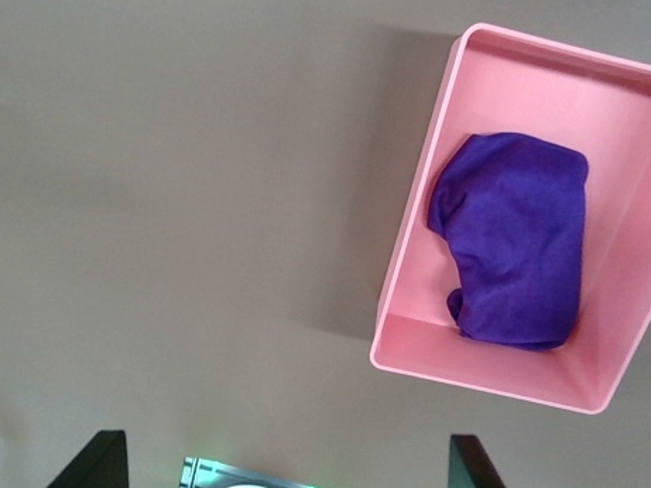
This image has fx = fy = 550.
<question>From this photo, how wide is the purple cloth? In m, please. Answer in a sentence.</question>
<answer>I'd put it at 0.144 m.</answer>
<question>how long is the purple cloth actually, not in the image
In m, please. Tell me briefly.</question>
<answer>0.226 m end to end.</answer>
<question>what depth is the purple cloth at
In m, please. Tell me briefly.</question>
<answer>Close to 0.534 m.</answer>
